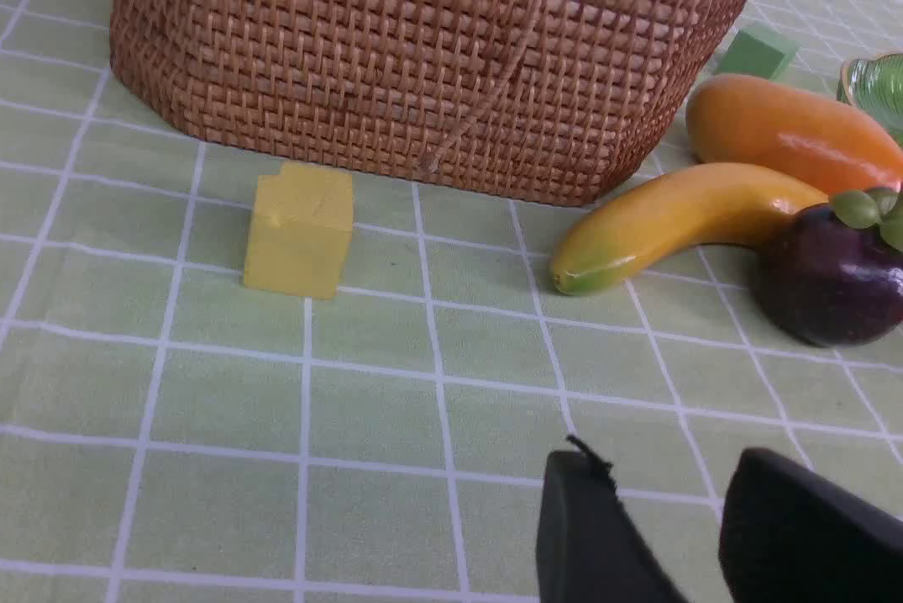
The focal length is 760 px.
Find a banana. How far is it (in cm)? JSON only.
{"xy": [721, 203], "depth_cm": 33.9}
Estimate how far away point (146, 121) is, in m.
0.334
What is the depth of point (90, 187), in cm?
29.4
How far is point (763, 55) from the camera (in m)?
0.484
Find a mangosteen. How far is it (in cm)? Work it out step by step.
Position in the image: (830, 266)
Edge pixels: (827, 203), (827, 346)
Span in the image = 346 − 203 = 143 px
Actual span ≈ 6.1 cm
Depth = focal length × actual span / span in the image = 760 × 6.1 / 143 = 32.4 cm
